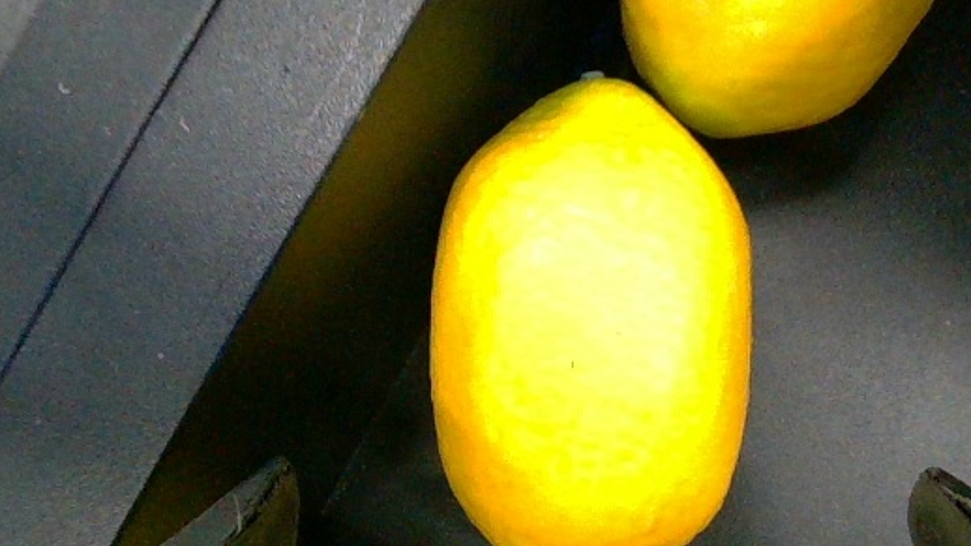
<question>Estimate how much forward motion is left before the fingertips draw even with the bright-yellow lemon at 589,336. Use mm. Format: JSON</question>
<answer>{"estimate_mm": 11}</answer>
